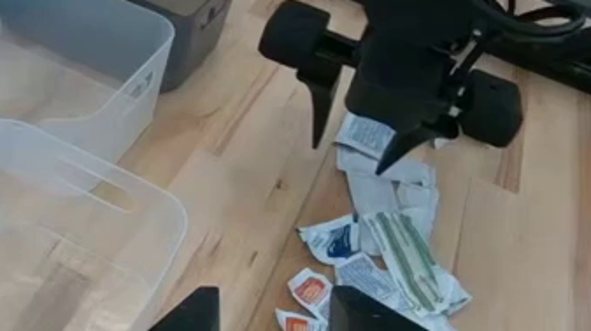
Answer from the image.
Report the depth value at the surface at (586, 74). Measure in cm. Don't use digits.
sixty-six centimetres
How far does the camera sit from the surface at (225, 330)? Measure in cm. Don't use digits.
thirty-five centimetres
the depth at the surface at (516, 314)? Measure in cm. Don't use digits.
forty-three centimetres
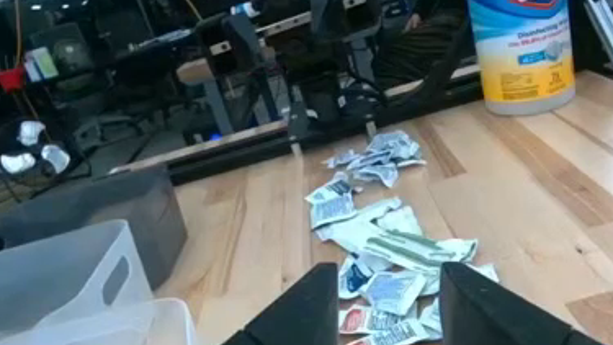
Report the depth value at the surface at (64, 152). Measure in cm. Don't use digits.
four hundred nine centimetres
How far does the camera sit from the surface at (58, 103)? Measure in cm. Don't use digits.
four hundred forty-three centimetres
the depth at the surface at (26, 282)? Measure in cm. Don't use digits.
forty-nine centimetres
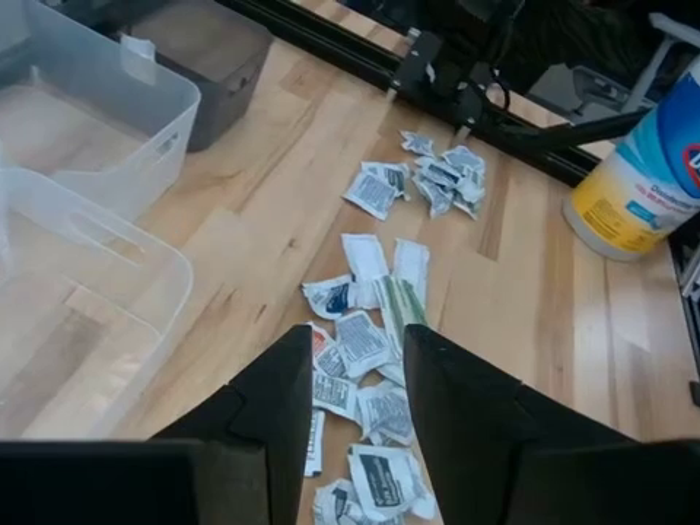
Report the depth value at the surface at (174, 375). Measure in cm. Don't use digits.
thirty-one centimetres
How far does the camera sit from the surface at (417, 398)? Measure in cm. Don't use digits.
ten centimetres
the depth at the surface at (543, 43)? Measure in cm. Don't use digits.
one hundred ninety centimetres
